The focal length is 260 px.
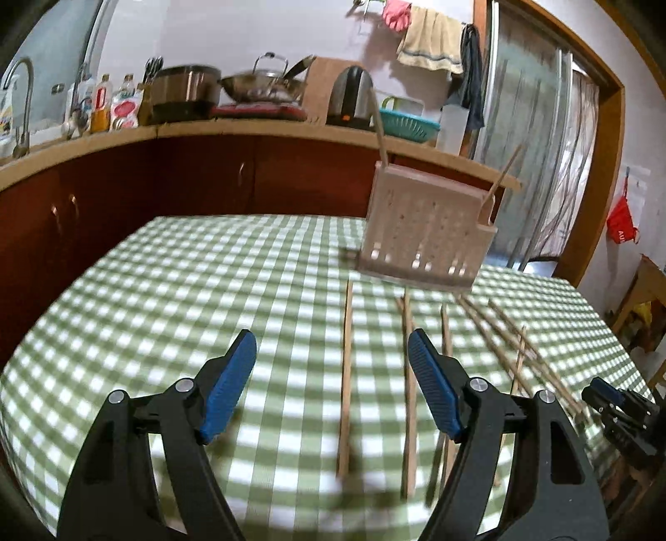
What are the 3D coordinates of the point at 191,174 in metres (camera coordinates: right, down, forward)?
(-0.417, -0.279, 0.642)

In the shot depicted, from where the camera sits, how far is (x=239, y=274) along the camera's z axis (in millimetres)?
302

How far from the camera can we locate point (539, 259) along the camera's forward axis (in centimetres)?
161.9

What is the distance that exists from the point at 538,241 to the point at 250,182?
6.697 feet

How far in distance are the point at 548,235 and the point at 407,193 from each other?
80.53 inches

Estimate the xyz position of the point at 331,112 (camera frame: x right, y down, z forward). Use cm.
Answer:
(-0.2, -49.4, 70.7)

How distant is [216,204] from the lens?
0.690 metres

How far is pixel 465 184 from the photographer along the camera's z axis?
2.045 ft

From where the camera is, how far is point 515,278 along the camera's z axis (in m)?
0.424

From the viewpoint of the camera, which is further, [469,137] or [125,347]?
[469,137]

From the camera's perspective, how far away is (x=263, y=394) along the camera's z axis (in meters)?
0.172

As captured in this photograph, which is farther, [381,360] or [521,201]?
[521,201]

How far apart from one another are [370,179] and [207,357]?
1.913ft

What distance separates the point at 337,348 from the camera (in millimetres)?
227

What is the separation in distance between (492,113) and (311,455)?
1774 millimetres

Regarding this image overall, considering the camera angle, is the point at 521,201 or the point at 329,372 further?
the point at 521,201

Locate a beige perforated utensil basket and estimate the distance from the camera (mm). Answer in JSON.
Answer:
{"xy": [428, 232], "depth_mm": 302}

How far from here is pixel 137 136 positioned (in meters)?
0.484

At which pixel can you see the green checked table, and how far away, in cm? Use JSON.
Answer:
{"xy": [166, 291], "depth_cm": 24.8}
